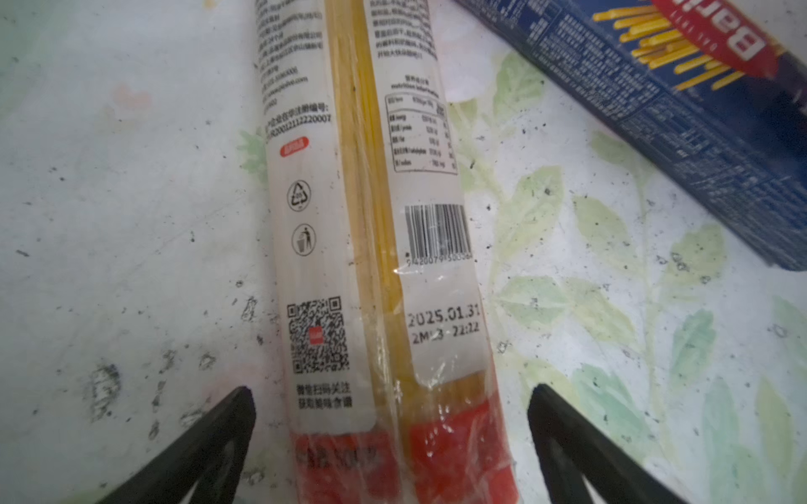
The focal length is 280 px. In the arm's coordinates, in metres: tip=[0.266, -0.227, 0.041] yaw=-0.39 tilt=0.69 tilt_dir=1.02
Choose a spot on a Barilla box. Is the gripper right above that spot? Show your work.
Barilla box: at (673, 69)
Where the gripper would land: (391, 406)
Error right in the image ≈ 0.131 m
Error up in the image ≈ 0.132 m
Image right, in the arm's axes = (cos(yaw), sin(yaw)) = (cos(-0.39), sin(-0.39)) = (0.925, -0.380)
Image up, in the arm's axes = (-sin(yaw), cos(yaw)) = (0.380, 0.925)
Move = error right × image right + error up × image up = 0.131 × (0.925, -0.380) + 0.132 × (0.380, 0.925) = (0.171, 0.072) m
New position = tip + move = (0.266, -0.227) + (0.171, 0.072) = (0.437, -0.155) m
Length of the move = √(0.171² + 0.072²) = 0.186 m
Lined up (within 0.02 m)? 0.186 ≥ 0.02, so no
